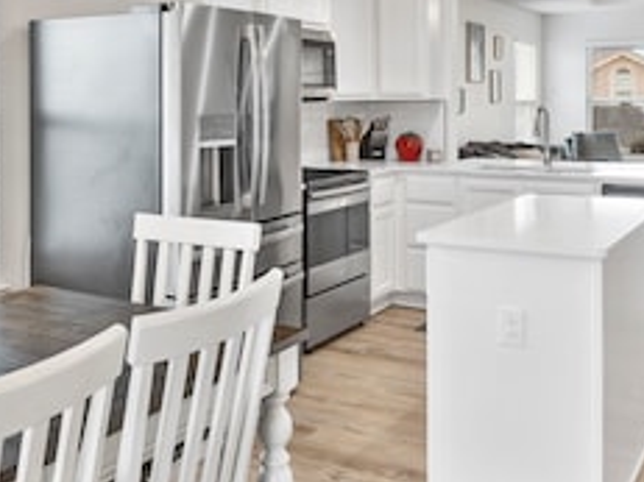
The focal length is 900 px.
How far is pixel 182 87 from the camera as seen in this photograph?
3714mm

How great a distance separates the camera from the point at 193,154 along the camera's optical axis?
3803mm

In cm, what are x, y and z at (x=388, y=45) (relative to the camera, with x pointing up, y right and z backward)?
(139, 47, -633)

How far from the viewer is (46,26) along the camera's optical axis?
386 cm

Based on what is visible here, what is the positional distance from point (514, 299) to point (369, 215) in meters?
2.73

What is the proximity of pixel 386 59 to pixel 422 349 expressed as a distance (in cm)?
232

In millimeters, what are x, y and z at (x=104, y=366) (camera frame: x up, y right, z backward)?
(-190, -336, -1385)

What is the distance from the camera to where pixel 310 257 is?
490cm

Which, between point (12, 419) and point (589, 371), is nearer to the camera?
point (12, 419)

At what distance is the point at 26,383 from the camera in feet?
4.03

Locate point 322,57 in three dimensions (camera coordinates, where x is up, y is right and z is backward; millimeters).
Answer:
(1149, -7, -5534)

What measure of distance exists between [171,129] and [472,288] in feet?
4.86

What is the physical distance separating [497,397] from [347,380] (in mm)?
1607

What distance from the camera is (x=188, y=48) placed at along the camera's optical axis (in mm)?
3742

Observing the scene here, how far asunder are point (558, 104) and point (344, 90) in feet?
19.3

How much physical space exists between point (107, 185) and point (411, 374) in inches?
71.3

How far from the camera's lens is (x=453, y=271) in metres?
3.00

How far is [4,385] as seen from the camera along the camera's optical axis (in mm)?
1200

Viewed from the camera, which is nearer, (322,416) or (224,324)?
(224,324)

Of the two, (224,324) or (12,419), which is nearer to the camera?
(12,419)

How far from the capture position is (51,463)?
158 cm

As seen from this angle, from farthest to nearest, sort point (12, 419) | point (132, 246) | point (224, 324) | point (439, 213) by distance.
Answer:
point (439, 213), point (132, 246), point (224, 324), point (12, 419)

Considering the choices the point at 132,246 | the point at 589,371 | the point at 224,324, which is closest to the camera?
the point at 224,324
